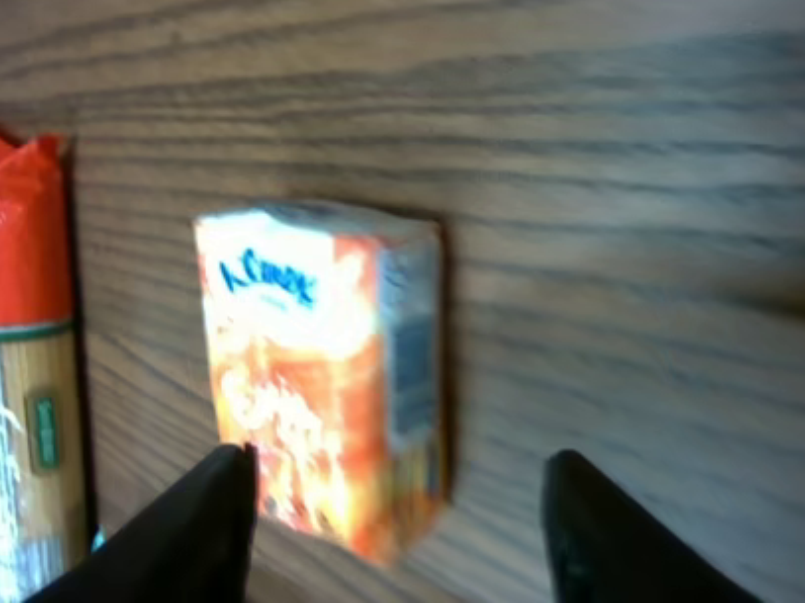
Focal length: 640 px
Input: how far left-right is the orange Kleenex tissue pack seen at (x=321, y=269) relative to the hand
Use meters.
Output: left by 0.016 m
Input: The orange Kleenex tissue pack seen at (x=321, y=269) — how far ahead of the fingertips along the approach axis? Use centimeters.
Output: 4.2 cm
